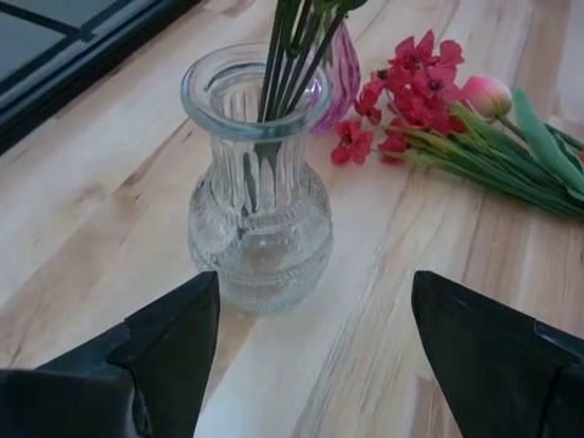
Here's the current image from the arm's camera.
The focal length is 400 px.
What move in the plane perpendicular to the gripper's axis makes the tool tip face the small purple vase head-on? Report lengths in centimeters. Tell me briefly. 3.1 centimetres to the right and 6.6 centimetres up.
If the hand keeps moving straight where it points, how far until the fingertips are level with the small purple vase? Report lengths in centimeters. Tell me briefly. Roughly 19.9 centimetres ahead of the tips.
